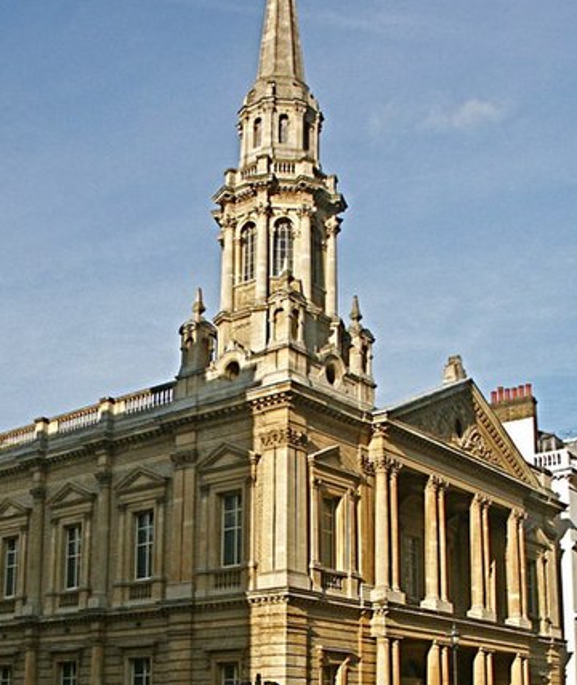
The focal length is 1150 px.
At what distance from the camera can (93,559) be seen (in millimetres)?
43116

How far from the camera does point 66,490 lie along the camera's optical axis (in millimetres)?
44987

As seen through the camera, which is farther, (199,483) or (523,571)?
(523,571)

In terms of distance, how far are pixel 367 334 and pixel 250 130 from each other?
1108 cm

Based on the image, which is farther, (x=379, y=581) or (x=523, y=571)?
(x=523, y=571)

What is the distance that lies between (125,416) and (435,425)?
11953mm

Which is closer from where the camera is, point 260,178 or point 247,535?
point 247,535

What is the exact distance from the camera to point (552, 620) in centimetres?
5177

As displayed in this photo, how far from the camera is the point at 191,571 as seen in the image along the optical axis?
38832 millimetres

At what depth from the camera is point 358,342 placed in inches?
1692

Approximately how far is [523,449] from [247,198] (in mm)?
22459

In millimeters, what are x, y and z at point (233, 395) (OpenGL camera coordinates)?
(-1882, -1803, -39296)

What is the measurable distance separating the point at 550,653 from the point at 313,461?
19.3m

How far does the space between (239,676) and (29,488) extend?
14.6m

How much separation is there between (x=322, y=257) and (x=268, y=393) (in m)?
10.4

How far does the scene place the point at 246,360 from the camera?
4030 cm

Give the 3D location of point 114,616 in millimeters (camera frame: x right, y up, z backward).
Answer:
(-6251, -9845, -41252)

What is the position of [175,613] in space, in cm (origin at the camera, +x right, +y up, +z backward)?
(-383, -916, -3879)

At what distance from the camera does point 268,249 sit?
1788 inches

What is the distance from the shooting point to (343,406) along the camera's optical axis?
39992mm

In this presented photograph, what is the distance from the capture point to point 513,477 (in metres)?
49.3
